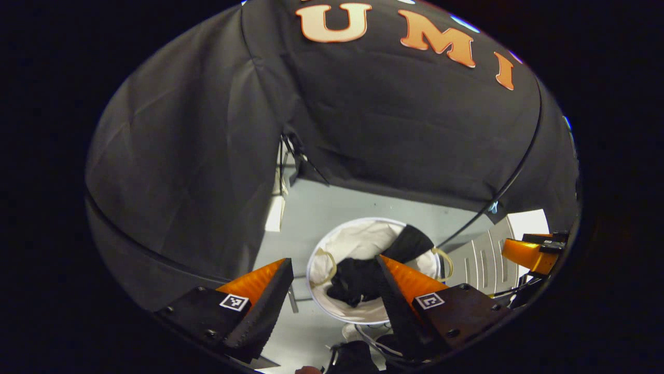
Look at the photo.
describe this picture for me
a wide, round view from a gripper with orange and black fingers, looking at a round white-lined basket holding black cloth, with a dark fabric backdrop behind it.
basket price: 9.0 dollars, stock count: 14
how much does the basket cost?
9.0 dollars
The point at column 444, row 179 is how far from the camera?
~36.4 inches
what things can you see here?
a white-lined round basket with black cloth in it, orange and black gripper fingers, a black fabric backdrop with orange letters, and a grey surface.
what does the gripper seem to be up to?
it looks like it's putting black cloth into a round basket or taking it out.
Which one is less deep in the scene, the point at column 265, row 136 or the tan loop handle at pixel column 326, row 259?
the tan loop handle at pixel column 326, row 259
